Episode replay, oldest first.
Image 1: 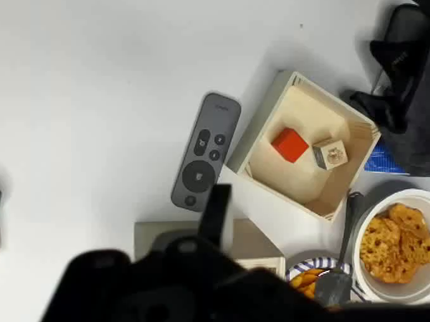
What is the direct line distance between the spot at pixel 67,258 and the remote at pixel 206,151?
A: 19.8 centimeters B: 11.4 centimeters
A
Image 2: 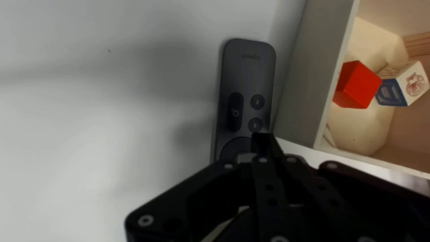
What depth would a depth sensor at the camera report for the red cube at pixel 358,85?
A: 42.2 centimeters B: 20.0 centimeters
B
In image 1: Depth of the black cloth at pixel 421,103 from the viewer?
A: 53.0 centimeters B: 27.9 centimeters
A
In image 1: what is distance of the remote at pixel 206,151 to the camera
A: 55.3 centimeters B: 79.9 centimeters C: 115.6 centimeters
A
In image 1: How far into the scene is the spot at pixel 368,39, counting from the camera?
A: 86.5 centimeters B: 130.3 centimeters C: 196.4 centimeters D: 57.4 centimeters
D
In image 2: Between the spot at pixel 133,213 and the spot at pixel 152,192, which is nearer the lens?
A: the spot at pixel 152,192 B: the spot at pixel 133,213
B
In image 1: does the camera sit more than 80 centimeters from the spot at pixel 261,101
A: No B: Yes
A
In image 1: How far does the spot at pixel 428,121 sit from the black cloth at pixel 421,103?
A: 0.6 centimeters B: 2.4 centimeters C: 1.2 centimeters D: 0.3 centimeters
B
